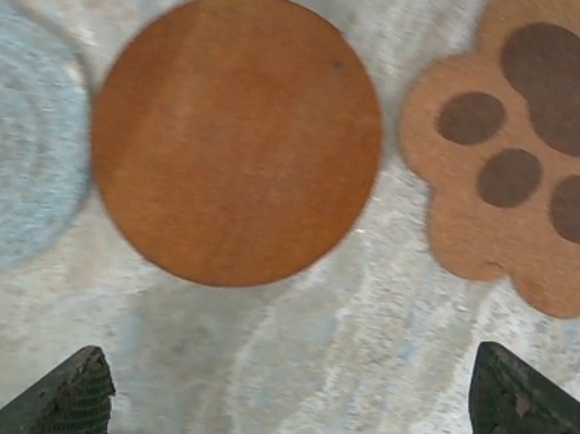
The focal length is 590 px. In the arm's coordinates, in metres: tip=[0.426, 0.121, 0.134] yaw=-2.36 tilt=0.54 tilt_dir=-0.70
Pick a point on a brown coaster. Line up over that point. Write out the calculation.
Brown coaster: pixel (552, 140)
Where the gripper would land: (308, 284)
Gap right in the picture: about 0.090 m
Gap up in the picture: about 0.053 m
Picture right, in the arm's axes = (cos(yaw), sin(yaw)) = (cos(-2.36), sin(-2.36)) = (-0.710, -0.704)
Picture up, in the arm's axes = (-sin(yaw), cos(yaw)) = (0.704, -0.710)
Move = gap right * picture right + gap up * picture up = 0.090 * (-0.710, -0.704) + 0.053 * (0.704, -0.710) = (-0.027, -0.101) m
New position = tip + move = (0.426, 0.121) + (-0.027, -0.101) = (0.399, 0.020) m
Length of the move = sqrt((-0.027)^2 + (-0.101)^2) = 0.105 m
Lined up already (within 0.02 m)? 0.105 >= 0.02, so no
